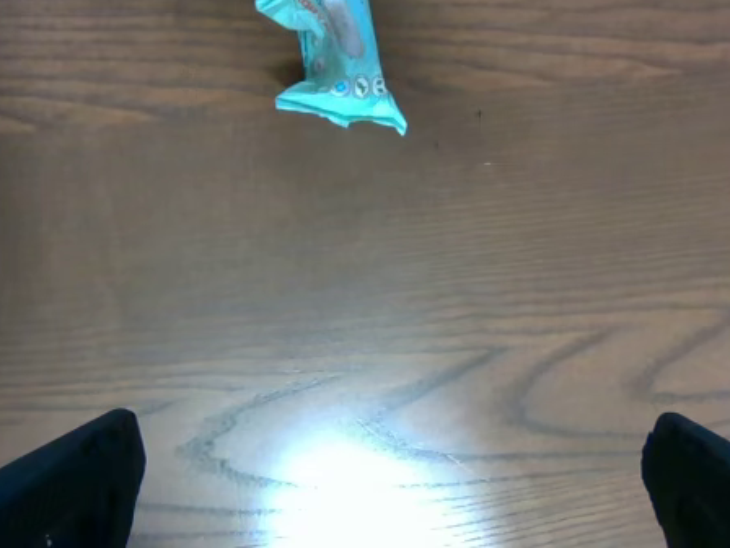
Q: What's the remaining forward stroke to the teal packet located at [315, 4]? No need to be exact.
A: 280 mm.
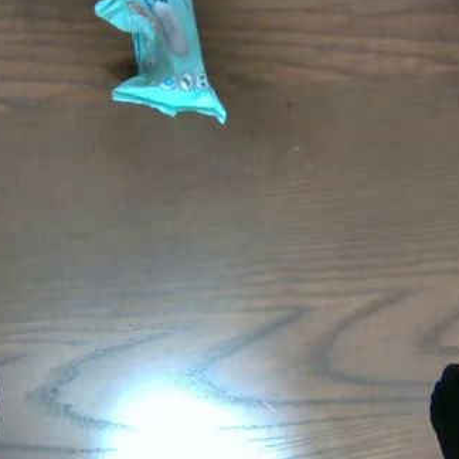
Q: What's the remaining forward stroke to the teal packet located at [149, 9]? No need to be exact.
A: 280 mm.
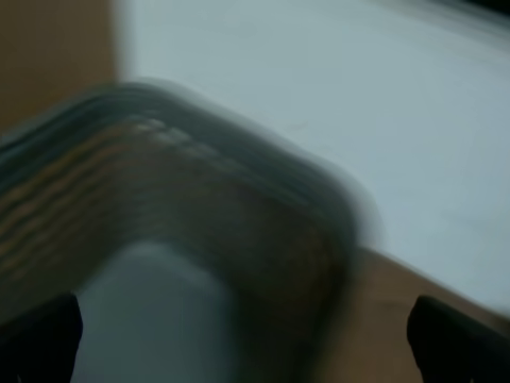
Q: What's the remaining forward stroke to the grey basket located at [128, 169]? No need to be exact.
A: 311 mm.
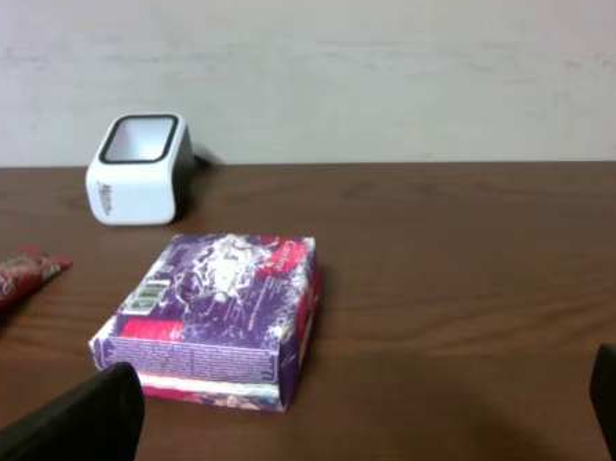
Q: What's the remaining forward stroke to the box located at [208, 329]? No need to be exact.
A: 141 mm.
